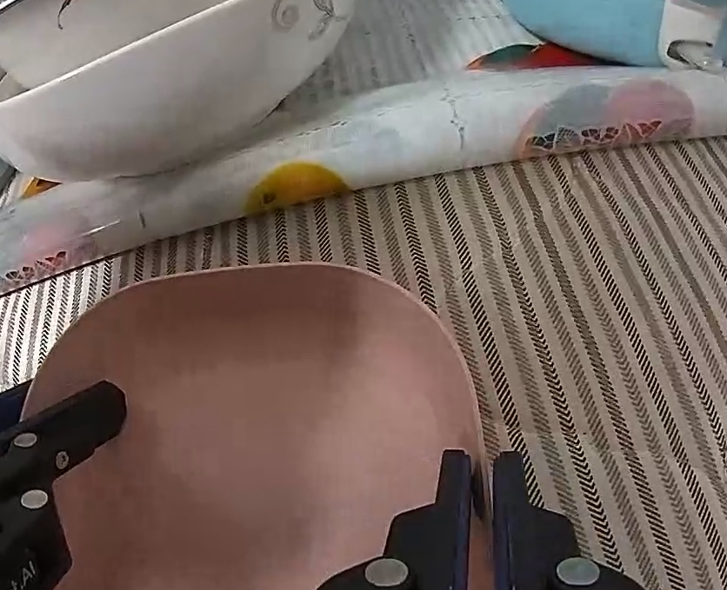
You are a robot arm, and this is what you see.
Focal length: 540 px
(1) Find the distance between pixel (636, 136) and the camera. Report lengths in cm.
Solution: The camera is 19.2 cm from pixel (636, 136).
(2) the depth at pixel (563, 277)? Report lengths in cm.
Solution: 17.5 cm from the camera.
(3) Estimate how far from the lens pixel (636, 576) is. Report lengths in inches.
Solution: Somewhere near 4.7 in.
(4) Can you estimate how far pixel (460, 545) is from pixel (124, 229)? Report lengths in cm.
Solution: I'd say 17.2 cm.
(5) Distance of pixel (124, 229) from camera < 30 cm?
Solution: Yes
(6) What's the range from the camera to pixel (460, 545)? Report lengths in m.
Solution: It's 0.085 m away.
